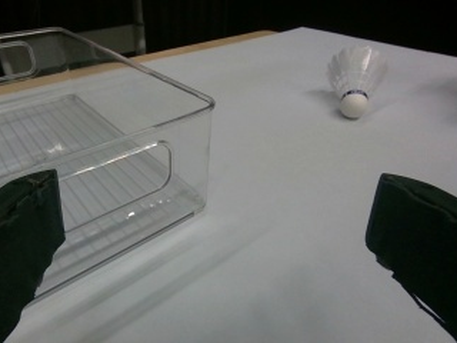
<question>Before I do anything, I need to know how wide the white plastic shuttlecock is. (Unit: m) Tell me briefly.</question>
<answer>Maybe 0.06 m.</answer>
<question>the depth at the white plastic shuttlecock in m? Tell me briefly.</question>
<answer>It's about 0.33 m away.</answer>
